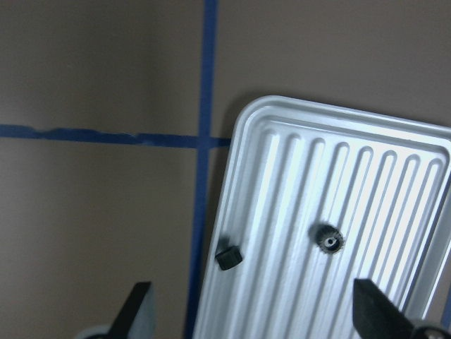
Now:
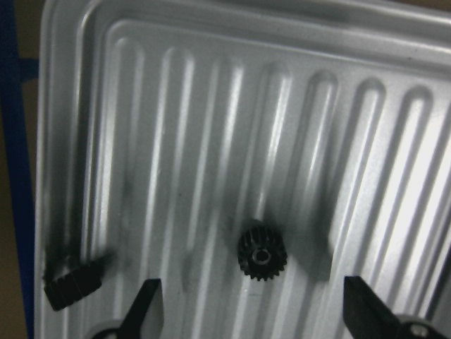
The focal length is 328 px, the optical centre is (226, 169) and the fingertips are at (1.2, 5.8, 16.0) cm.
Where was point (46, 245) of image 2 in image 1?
[219, 236]
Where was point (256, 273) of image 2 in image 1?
[326, 250]
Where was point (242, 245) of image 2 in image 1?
[320, 235]
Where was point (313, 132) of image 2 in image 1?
[359, 177]
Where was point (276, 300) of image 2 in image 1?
[333, 266]
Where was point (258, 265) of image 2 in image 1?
[327, 246]
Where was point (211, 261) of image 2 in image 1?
[299, 244]
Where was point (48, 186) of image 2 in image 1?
[227, 204]
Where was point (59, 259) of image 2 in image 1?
[223, 243]
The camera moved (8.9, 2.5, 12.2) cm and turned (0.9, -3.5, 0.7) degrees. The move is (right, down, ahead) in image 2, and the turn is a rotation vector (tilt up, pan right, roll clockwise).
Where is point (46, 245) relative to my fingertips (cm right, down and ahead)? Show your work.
Same point in image 1: (219, 236)
Lens distortion: small
With the camera's turn undone = (219, 236) rotated by (-0.9, 3.5, -0.7) degrees = (240, 241)
Disparity in x = 240 - 46 = 194 px
Pixels from centre = 240 - 226 = 14 px
Depth = (focal length · move right - pixels from centre · move ahead) / disparity = (328 · 8.9 - 14 · 12.2) / 194 = (2919.2 - 170.8) / 194 = 2748.4 / 194 = 14.2 cm
Right of the camera = (x - centre x) · depth / focal length = (46 - 226) · 14.2 / 328 = -7.8 cm
Down from the camera = (y - centre y) · depth / focal length = (245 - 169) · 14.2 / 328 = 3.3 cm
Offset = (right, down, depth) - fingertips = (-7.8, 3.3, 14.2) - (1.2, 5.8, 16.0) = (-9.0, -2.5, -1.8) cm
Would the fingertips close on that exact spot? no
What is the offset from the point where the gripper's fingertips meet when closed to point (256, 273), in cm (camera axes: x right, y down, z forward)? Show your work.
Same point in image 1: (326, 250)
Lens distortion: small
With the camera's turn undone = (326, 250) rotated by (-0.9, 3.5, -0.7) degrees = (350, 256)
Disparity in x = 350 - 256 = 94 px
Pixels from centre = 350 - 226 = 124 px
Depth = (focal length · move right - pixels from centre · move ahead) / disparity = (328 · 8.9 - 124 · 12.2) / 94 = (2919.2 - 1512.8) / 94 = 1406.4 / 94 = 15.0 cm
Right of the camera = (x - centre x) · depth / focal length = (256 - 226) · 15.0 / 328 = 1.4 cm
Down from the camera = (y - centre y) · depth / focal length = (273 - 169) · 15.0 / 328 = 4.8 cm
Offset = (right, down, depth) - fingertips = (1.4, 4.8, 15.0) - (1.2, 5.8, 16.0) = (0.2, -1.0, -1.0) cm
Would the fingertips close on that exact spot? maybe
